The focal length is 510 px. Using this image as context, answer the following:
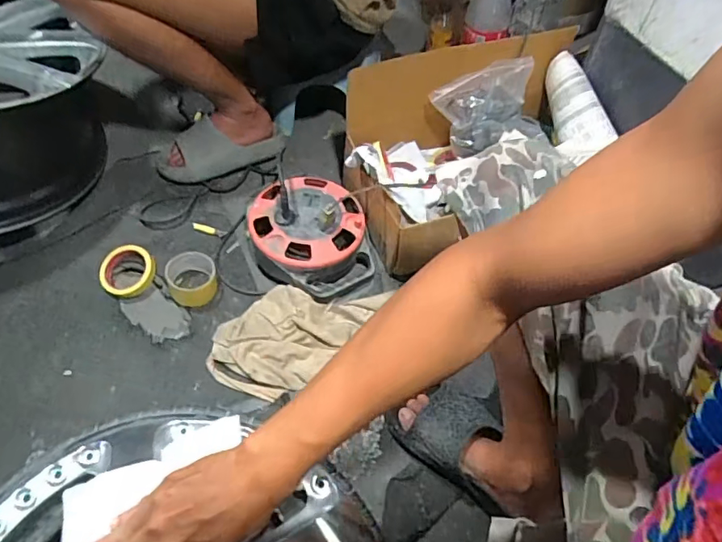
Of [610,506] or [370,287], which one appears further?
[370,287]

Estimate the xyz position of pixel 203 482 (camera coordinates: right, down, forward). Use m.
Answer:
(-0.128, 0.171, 0.408)

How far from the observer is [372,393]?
390mm

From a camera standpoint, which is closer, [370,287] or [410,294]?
[410,294]

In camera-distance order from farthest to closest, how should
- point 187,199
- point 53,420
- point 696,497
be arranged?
1. point 187,199
2. point 53,420
3. point 696,497

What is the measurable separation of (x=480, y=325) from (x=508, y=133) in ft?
2.114

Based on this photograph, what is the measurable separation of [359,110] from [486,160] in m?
0.468

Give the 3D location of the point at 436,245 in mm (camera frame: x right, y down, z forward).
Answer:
(124, -44, 856)

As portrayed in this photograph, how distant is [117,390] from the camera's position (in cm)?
78.8

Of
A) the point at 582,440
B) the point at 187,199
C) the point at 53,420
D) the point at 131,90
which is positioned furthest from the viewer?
the point at 131,90

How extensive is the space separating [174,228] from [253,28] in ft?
1.302

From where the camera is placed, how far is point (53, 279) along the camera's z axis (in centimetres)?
88.6

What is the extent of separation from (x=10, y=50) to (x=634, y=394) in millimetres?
1042

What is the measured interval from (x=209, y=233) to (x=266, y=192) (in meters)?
0.146

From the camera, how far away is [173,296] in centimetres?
87.0

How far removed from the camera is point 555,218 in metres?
0.325

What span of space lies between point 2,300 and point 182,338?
0.337 m

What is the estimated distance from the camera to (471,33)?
3.509ft

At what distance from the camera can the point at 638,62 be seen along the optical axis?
33.22 inches

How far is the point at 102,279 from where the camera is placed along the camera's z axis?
888 mm

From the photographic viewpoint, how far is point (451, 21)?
115.4 centimetres

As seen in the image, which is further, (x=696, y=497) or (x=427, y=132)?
(x=427, y=132)

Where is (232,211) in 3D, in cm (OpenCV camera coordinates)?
(-25.6, -12.0, 99.4)
